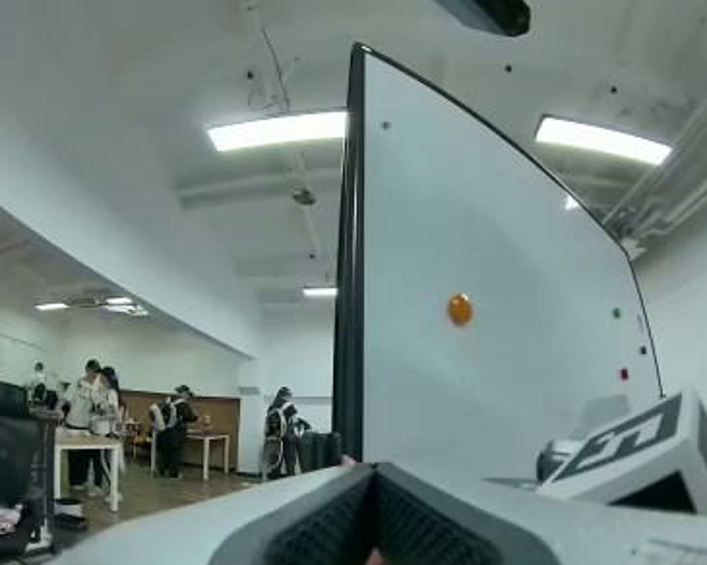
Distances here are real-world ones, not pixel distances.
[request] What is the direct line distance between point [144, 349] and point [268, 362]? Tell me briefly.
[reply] Just about 2.30 m.
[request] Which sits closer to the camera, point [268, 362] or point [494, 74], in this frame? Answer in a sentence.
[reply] Point [494, 74] is closer to the camera.
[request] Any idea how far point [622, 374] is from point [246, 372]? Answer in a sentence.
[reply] The distance is about 4.85 m.
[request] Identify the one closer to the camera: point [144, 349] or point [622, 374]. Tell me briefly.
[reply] Should be point [622, 374].
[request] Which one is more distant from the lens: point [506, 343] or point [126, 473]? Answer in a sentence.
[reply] Point [126, 473] is deeper.
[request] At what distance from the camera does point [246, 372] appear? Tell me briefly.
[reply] Approximately 4.54 m.
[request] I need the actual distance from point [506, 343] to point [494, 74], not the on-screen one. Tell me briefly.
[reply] approx 2.75 m
